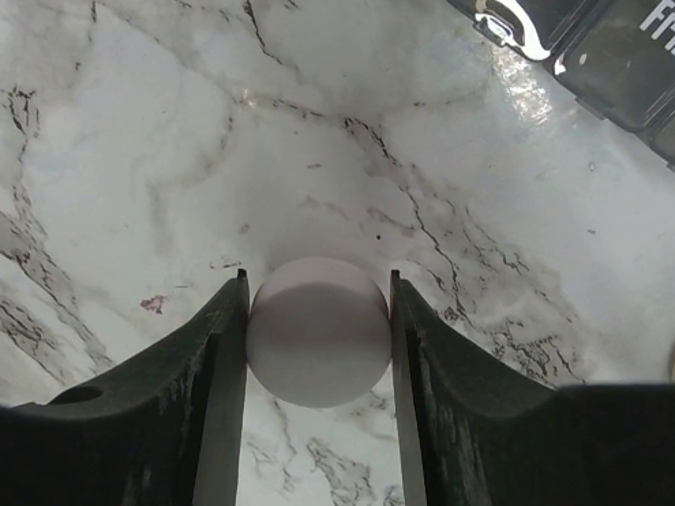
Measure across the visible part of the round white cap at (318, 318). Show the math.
Physical size ≈ 4.1 cm
Endpoints: (318, 257), (318, 407)
Apparent size = 407 - 257 = 150 px
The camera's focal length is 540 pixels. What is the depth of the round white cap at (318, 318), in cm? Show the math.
Depth = focal length × physical size / apparent size = 540 × 4.1 / 150 = 14.8 cm
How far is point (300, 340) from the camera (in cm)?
13.7
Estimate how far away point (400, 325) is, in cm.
11.7
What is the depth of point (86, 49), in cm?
13.5
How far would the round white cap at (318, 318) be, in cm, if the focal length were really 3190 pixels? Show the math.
Depth = focal length × physical size / apparent size = 3190 × 4.1 / 150 = 87.2 cm
